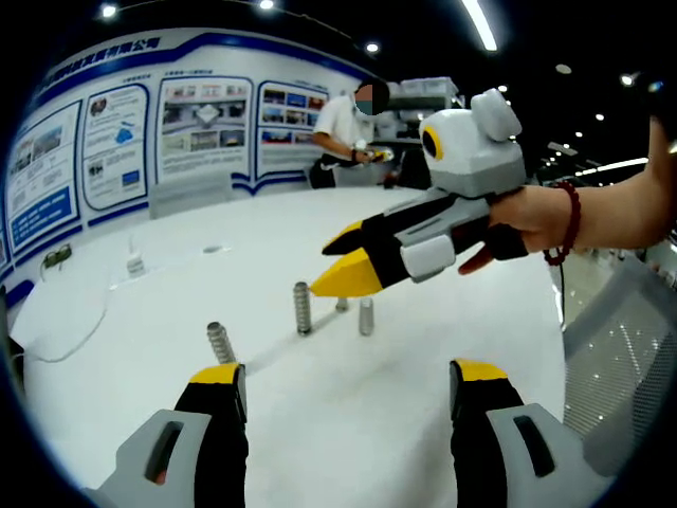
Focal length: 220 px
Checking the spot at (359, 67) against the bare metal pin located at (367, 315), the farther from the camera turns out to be the spot at (359, 67).
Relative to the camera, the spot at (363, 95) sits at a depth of 1.254 metres.
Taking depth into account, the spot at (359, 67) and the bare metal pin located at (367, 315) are 3.626 metres apart.
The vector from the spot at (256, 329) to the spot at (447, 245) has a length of 0.203 metres.
